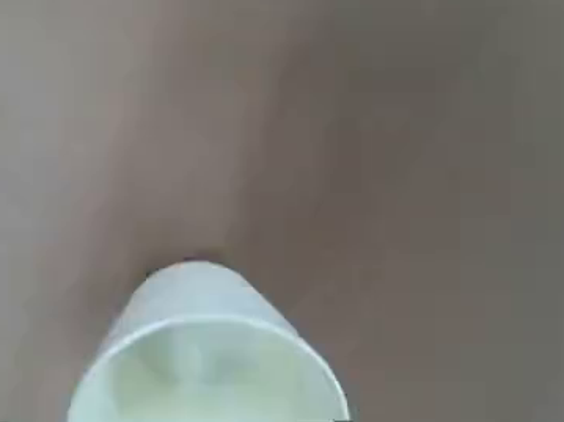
real distance the white cup at (205, 416) to point (99, 120) (millimeters):
113
direct distance point (109, 261)–point (13, 8) (millimeters):
95
depth to the white cup at (205, 416) (millimeters):
211
point (109, 167) depth (millimeters):
218
3D dist point (300, 5) to point (461, 8) (millimeters):
59
